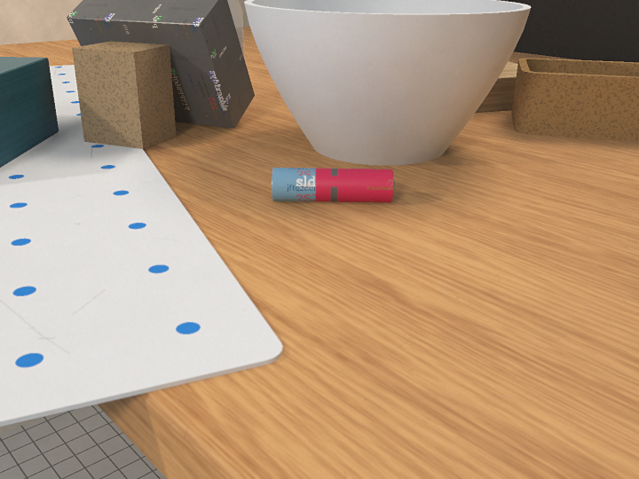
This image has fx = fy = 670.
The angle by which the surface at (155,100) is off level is 90 deg.
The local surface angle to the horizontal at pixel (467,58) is 71 deg.
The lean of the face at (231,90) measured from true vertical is 0 deg.
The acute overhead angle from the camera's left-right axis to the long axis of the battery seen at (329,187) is 0 deg.
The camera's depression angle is 23 deg.
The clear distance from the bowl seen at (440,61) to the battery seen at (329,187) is 44 millimeters.
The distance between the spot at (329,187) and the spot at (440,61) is 96 millimeters.
